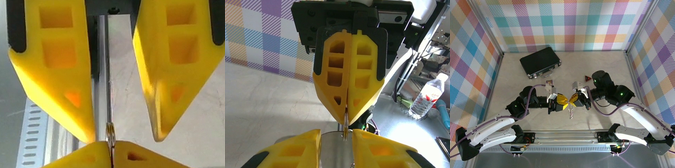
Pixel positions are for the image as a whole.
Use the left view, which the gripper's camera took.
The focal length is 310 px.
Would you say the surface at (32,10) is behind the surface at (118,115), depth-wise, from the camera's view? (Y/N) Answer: N.
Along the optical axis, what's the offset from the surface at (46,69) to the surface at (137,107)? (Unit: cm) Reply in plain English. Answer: by 35.2cm
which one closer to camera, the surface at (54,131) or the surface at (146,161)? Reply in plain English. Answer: The surface at (146,161), it seems.
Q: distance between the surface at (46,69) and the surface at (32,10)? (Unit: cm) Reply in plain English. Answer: About 2.0cm.
